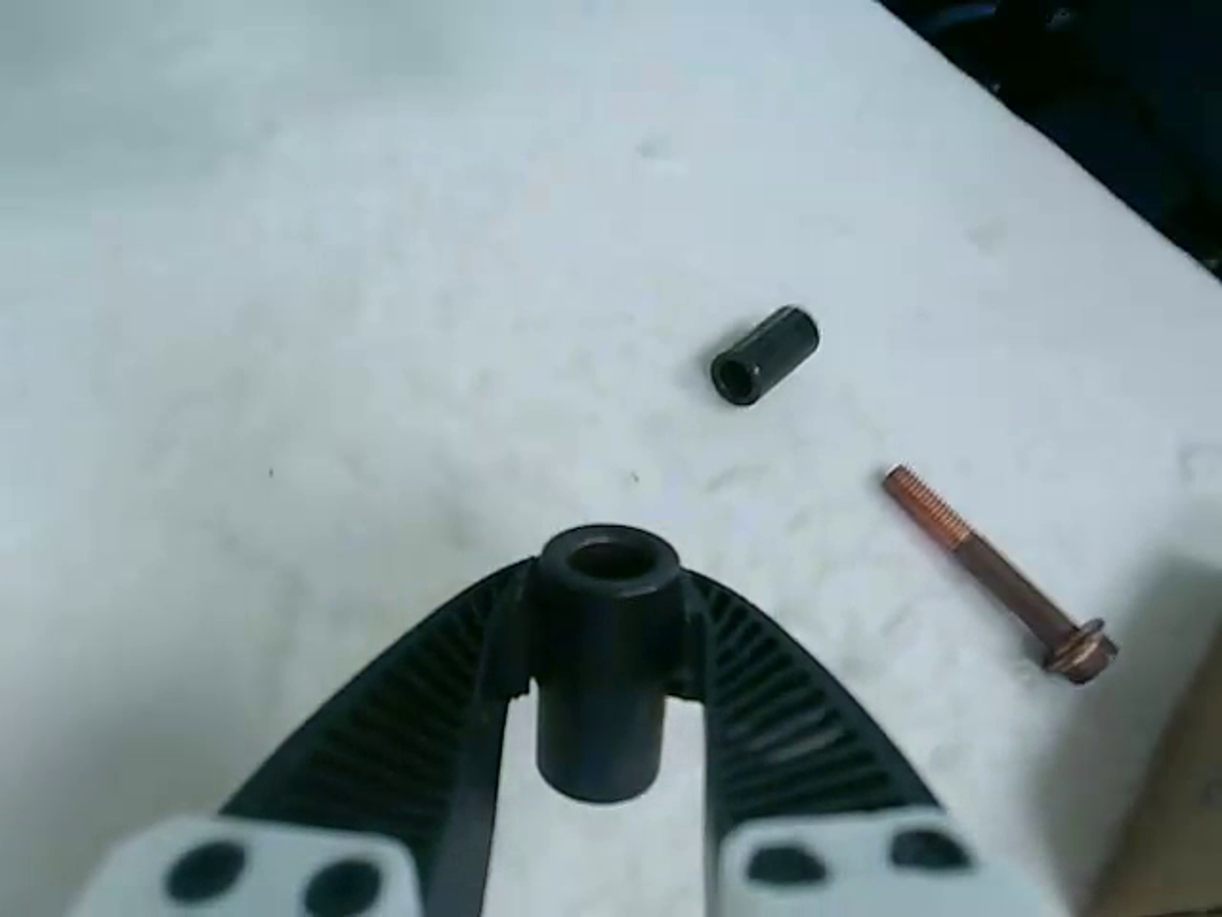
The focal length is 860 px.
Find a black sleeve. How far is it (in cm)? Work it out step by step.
Location: (608, 669)
Opposite edges: (611, 526), (611, 803)
Size in the image = 803 - 526 = 277 px
Physical size ≈ 4.2 cm
Distance from the camera = focal length * physical size / size in the image = 860 * 4.2 / 277 = 13.0 cm
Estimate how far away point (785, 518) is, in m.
0.238
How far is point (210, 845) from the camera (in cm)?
7.6
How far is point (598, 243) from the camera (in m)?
0.274
